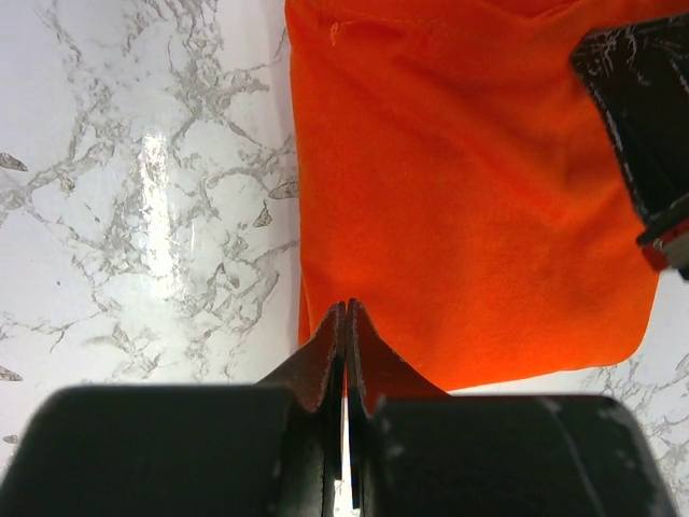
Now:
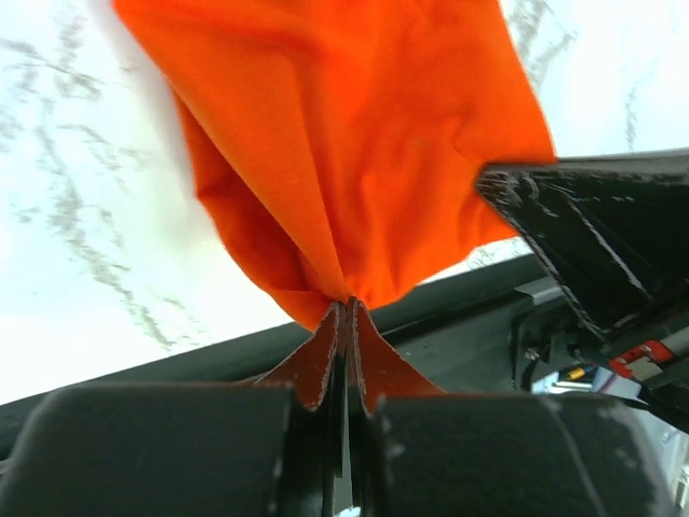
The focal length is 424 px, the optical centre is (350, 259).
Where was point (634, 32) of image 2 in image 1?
out of view
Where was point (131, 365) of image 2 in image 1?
out of view
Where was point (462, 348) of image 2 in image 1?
out of view
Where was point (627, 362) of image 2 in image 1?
moved
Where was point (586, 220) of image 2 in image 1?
moved
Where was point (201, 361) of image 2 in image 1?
out of view
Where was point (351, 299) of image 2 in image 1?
on the gripper
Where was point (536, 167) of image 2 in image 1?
moved
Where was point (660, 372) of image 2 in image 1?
out of view
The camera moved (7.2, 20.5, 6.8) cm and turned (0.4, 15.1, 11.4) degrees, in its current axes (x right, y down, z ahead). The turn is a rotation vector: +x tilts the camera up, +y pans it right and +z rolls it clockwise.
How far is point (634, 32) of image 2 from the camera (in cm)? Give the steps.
Same point in image 1: out of view, so can't triangulate
Estimated depth ≈ 33.3 cm
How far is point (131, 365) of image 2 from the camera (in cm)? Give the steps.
Same point in image 1: out of view, so can't triangulate
Estimated depth ≈ 20.4 cm
